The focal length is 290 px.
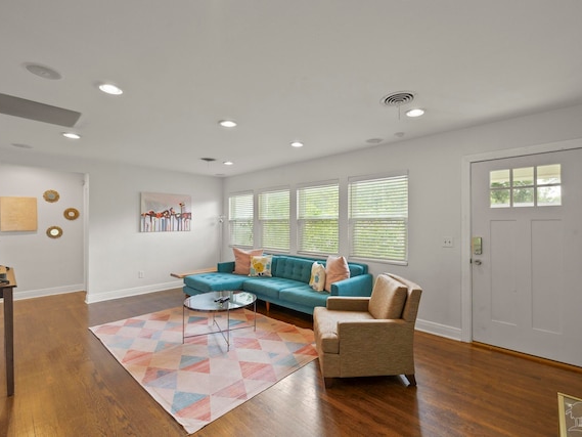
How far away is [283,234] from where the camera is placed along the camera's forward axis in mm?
5569

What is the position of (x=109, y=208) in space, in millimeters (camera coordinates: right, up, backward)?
(-3220, 183, -5278)

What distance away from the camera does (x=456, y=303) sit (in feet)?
11.2

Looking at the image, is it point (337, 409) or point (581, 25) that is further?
point (337, 409)

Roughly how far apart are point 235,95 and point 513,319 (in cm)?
356

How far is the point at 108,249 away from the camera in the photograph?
527 cm

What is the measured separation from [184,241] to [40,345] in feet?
10.4

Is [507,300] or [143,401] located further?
[507,300]

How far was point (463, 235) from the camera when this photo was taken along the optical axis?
335cm

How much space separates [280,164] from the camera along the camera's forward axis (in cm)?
539

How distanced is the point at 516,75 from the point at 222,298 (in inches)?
139

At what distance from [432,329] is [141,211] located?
525 cm

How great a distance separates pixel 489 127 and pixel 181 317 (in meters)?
4.54

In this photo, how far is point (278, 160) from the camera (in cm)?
505

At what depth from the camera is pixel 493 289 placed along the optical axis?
125 inches

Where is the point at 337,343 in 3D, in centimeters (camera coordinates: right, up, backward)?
(38, -103, -243)

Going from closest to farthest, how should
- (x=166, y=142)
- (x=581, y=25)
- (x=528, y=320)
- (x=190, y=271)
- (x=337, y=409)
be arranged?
(x=581, y=25)
(x=337, y=409)
(x=528, y=320)
(x=166, y=142)
(x=190, y=271)

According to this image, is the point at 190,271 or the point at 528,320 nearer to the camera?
the point at 528,320

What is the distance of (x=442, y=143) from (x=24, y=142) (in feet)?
18.0

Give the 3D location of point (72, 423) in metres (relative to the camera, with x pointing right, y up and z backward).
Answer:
(-1.50, -1.40, -2.03)

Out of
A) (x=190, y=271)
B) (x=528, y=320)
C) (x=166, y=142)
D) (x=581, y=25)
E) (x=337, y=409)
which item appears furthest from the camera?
(x=190, y=271)

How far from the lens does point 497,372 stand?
8.76ft

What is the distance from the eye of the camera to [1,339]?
348 cm
